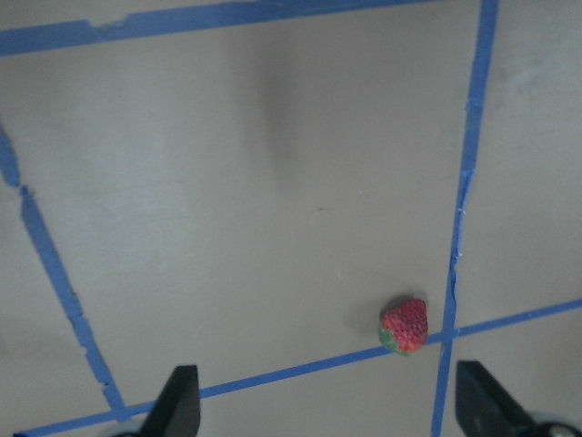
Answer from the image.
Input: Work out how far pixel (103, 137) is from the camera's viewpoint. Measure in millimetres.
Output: 204 millimetres
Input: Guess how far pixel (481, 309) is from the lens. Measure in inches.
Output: 12.5 inches
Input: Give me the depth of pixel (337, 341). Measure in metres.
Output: 0.302 metres
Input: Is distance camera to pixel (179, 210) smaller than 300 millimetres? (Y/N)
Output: Y
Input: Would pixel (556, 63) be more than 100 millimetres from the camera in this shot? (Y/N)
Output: Y
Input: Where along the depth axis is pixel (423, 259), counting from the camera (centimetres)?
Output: 28.1 centimetres
